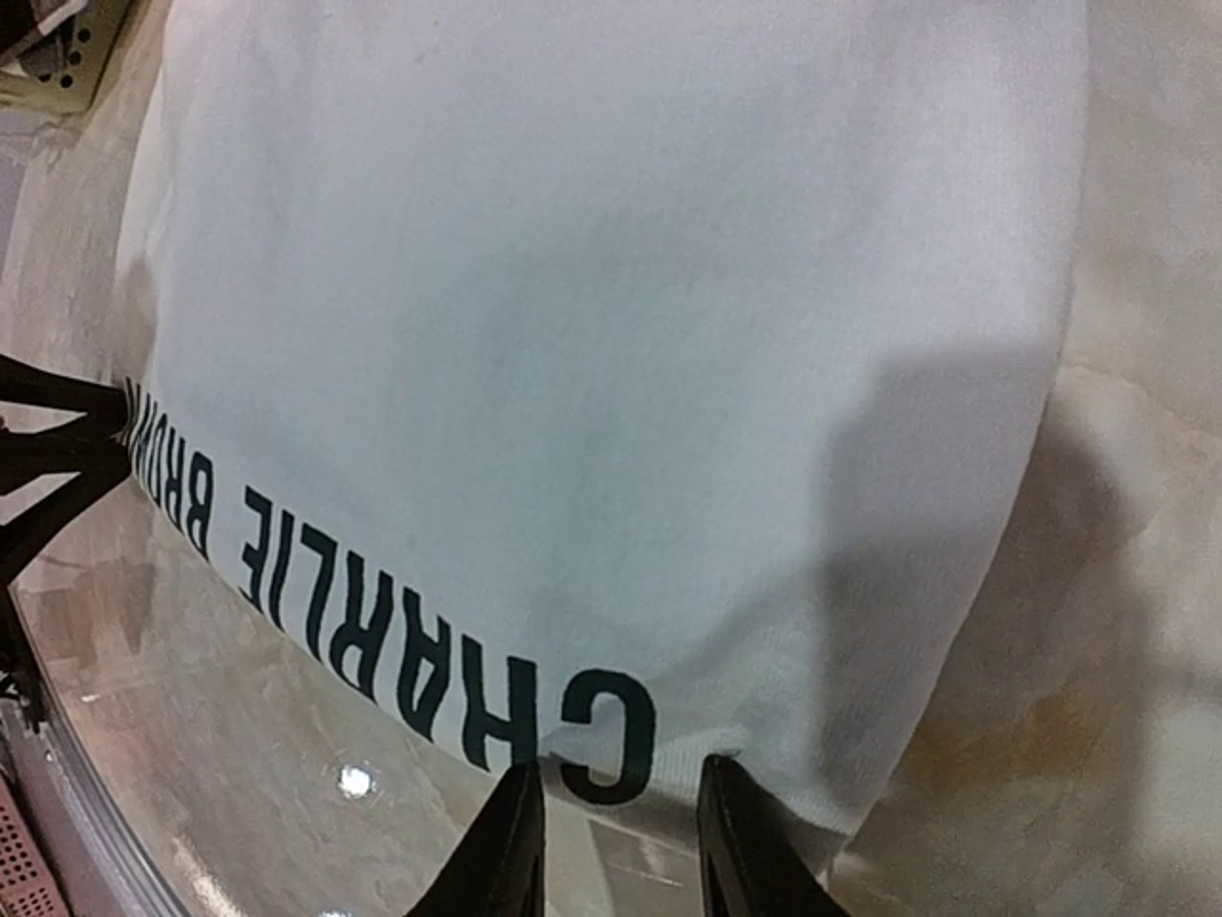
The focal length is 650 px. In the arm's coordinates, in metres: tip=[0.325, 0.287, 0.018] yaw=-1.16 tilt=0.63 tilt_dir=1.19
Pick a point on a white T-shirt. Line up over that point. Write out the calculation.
White T-shirt: pixel (596, 381)
Where the gripper would land: (634, 780)
Gap right in the image ≈ -0.004 m
Gap up in the image ≈ 0.064 m
Image right, in the arm's axes = (cos(yaw), sin(yaw)) = (cos(-1.16), sin(-1.16)) = (0.399, -0.917)
Image up, in the arm's axes = (-sin(yaw), cos(yaw)) = (0.917, 0.399)
Move = gap right × image right + gap up × image up = -0.004 × (0.399, -0.917) + 0.064 × (0.917, 0.399) = (0.057, 0.029) m
New position = tip + move = (0.325, 0.287) + (0.057, 0.029) = (0.382, 0.316) m
Length of the move = √(0.057² + 0.029²) = 0.064 m
Lined up to begin with (within 0.02 m)? 0.064 ≥ 0.02, so no
